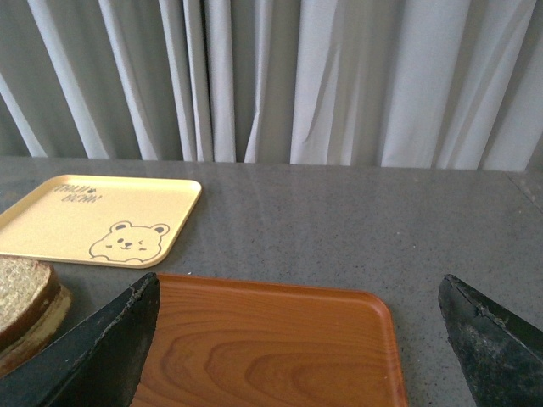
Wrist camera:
What left/right and up/down correction puts the wooden tray at (263, 348) dead ahead of the jaws? I need it in centimeters. No need to be exact. Answer: 2 cm left; 23 cm down
Report the distance the wooden tray at (263, 348) lies ahead of the fingertips along the gripper's heading. I need it in centimeters. No need to be exact. Answer: around 15 cm
